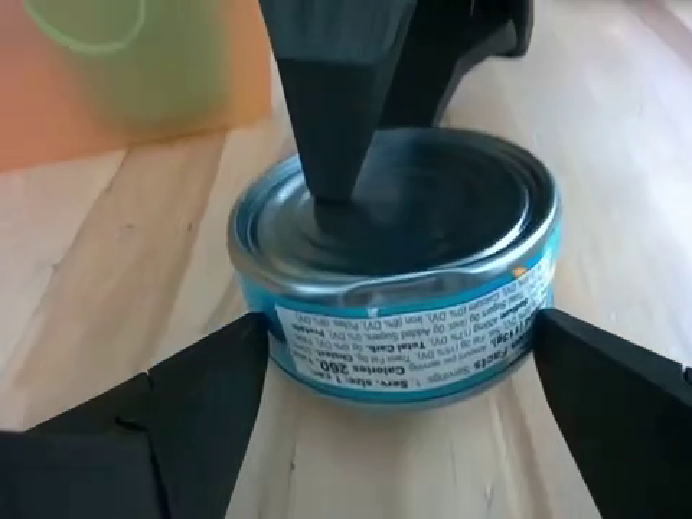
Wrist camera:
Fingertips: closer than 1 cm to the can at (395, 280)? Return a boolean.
False
